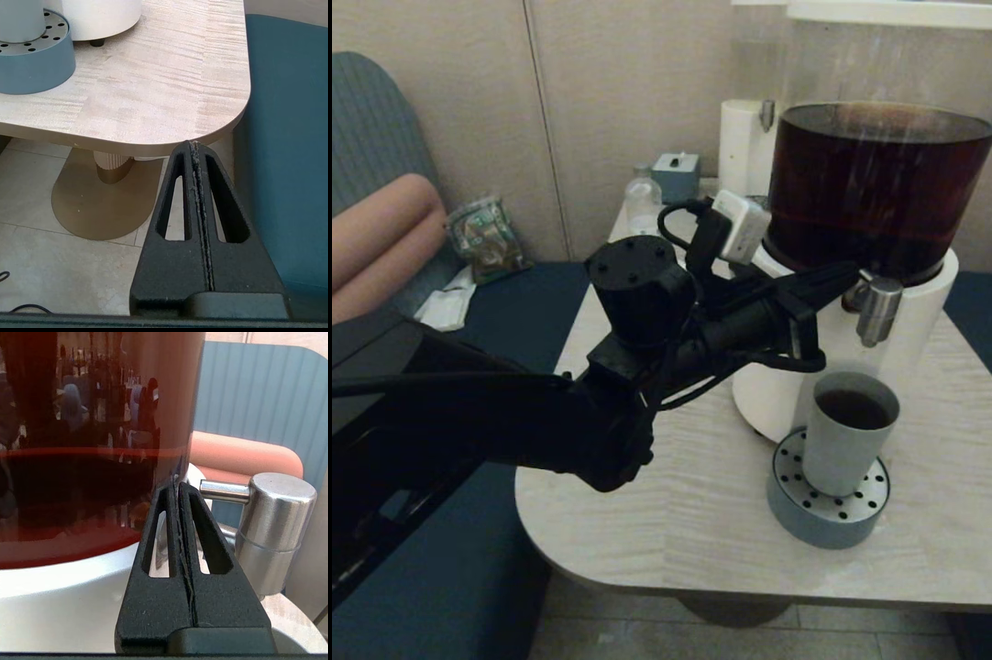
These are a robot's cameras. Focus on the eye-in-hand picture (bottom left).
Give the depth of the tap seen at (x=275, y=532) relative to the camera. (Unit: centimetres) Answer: The tap seen at (x=275, y=532) sits about 11 cm away.
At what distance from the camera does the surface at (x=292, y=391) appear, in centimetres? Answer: Looks like 95 cm.
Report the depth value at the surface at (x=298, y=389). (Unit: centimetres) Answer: Depth: 94 cm.
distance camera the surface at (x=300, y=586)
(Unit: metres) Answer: About 1.25 m from the camera.
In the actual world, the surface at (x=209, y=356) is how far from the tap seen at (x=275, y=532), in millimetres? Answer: Looks like 1013 mm.
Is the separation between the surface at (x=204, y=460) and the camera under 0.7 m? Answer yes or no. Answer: no
